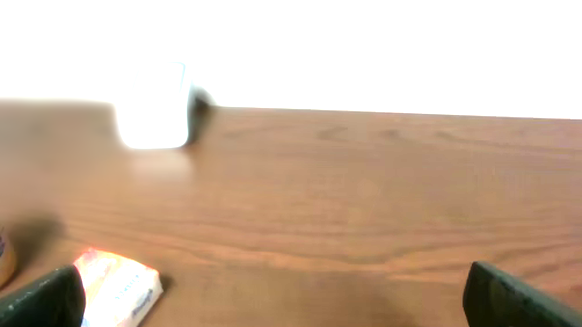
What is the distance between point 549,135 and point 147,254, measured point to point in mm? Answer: About 545 mm.
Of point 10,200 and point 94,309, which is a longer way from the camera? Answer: I'd go with point 10,200.
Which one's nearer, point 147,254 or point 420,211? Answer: The closer one is point 147,254.
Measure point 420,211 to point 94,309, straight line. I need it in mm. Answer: It's about 307 mm.
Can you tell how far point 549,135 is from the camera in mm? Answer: The depth is 541 mm.
